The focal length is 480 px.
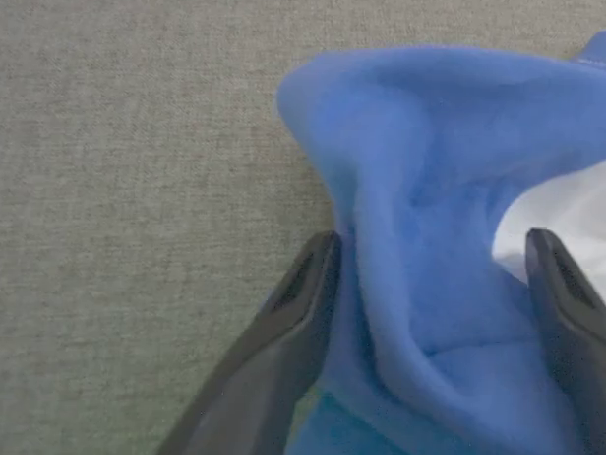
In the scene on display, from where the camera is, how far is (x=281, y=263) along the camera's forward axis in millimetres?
124

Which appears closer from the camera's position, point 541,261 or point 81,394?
point 541,261

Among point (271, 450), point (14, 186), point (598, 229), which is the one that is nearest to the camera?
point (271, 450)

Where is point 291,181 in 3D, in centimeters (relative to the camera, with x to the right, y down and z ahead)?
(-0.3, -1.3, 13.4)

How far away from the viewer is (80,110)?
15.0 cm

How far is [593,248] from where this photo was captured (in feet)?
0.37

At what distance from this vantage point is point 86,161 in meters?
0.14

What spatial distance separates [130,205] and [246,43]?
0.206 feet

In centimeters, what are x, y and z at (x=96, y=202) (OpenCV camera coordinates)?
(-5.1, -0.7, 13.7)

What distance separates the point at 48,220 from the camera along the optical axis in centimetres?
13.6

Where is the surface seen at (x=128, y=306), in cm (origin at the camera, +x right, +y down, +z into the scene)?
(-4.0, 1.8, 12.4)

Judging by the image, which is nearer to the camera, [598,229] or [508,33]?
[598,229]

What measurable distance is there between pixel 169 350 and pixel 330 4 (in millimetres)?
120

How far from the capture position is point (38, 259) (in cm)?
13.2

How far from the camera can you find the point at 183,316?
0.12m

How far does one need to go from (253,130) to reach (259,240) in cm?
3.5

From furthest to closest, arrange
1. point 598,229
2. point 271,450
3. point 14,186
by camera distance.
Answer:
point 14,186, point 598,229, point 271,450

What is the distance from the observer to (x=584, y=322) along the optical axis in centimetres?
7.2

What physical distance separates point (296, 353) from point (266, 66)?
3.94 inches

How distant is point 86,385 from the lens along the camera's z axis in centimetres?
11.8

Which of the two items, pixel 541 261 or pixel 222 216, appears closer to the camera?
pixel 541 261

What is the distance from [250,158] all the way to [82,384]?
6.6 centimetres

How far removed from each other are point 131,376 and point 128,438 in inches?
0.50
